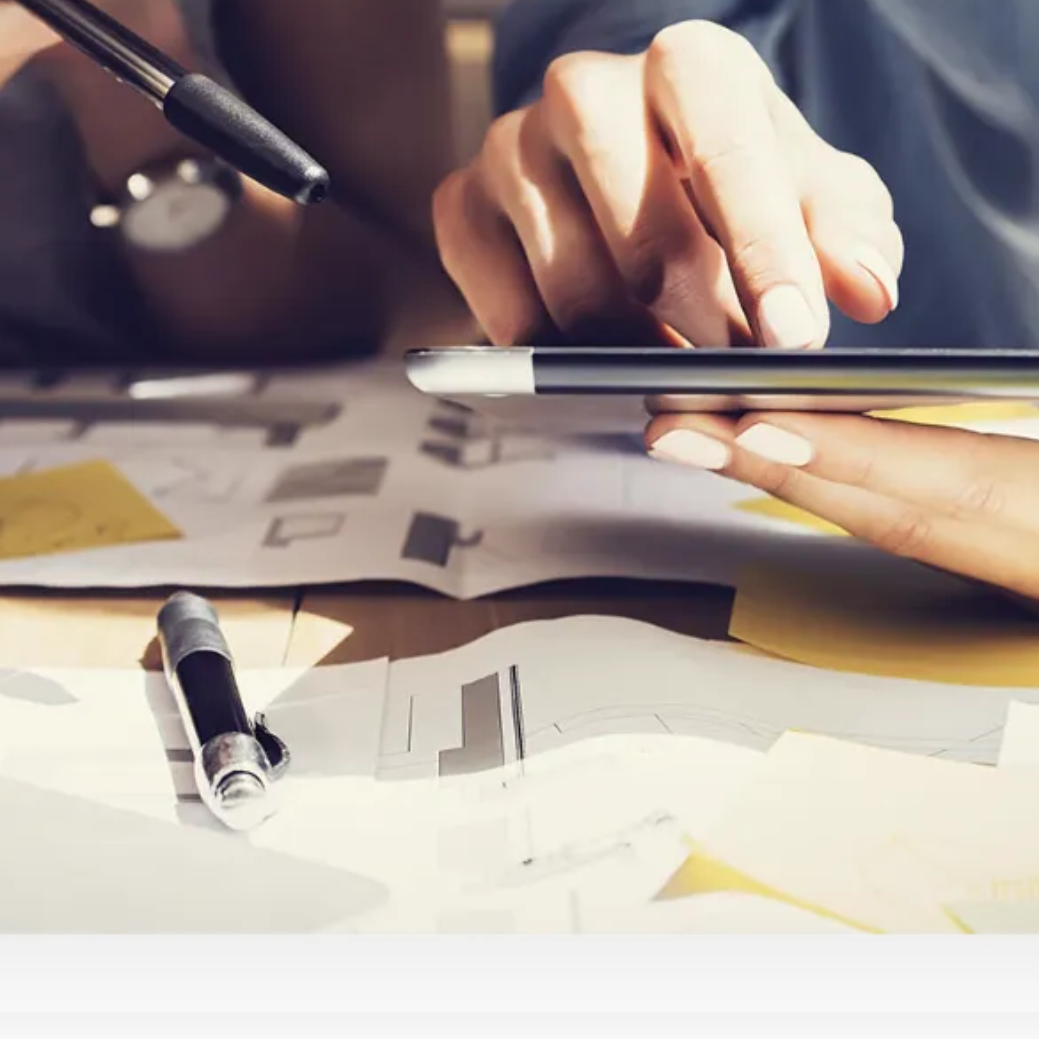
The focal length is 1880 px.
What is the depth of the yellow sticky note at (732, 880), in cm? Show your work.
Opposite edges: (660, 893), (859, 925)
Actual span parallel to the image plane: about 4.8 cm
Span in the image = sqrt((859 - 660)^2 + (925 - 893)^2) = 202 px
Distance = focal length * actual span / span in the image = 1880 * 4.8 / 202 = 44.7 cm
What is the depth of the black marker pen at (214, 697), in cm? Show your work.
Opposite edges: (187, 591), (255, 828)
Actual span parallel to the image plane: about 6.4 cm
Span in the image = sqrt((255 - 187)^2 + (828 - 591)^2) = 247 px
Distance = focal length * actual span / span in the image = 1880 * 6.4 / 247 = 48.7 cm
